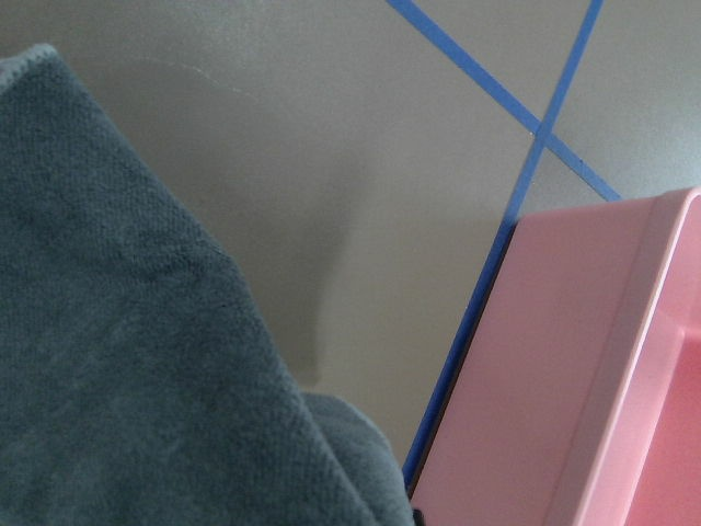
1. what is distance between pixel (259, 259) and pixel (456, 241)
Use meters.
0.121m.
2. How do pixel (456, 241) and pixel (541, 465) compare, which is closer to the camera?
Pixel (541, 465).
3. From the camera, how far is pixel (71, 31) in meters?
0.195m.
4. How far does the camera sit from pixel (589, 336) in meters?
0.240m.
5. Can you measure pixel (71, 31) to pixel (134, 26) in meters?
0.023m.
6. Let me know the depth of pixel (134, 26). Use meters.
0.206m.
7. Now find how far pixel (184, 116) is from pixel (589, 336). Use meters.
0.211m.
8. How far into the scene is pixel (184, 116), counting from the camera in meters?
0.218m.
